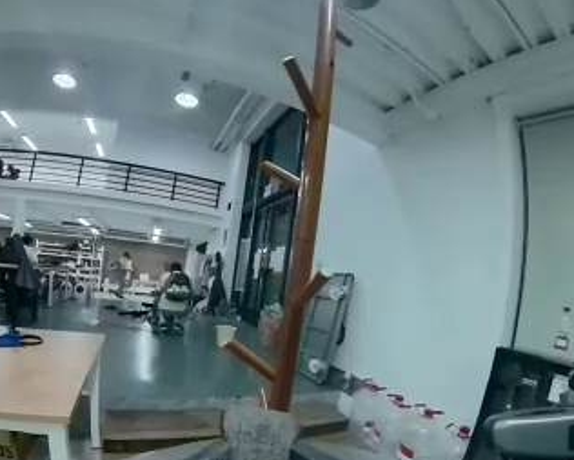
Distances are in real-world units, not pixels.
d(pixel (235,91), pixel (180,111)):
1.3 m
estimated depth of pixel (148,130):
5.6 m
nearest pick (pixel (118,330), pixel (242,246)):
Pixel (118,330)
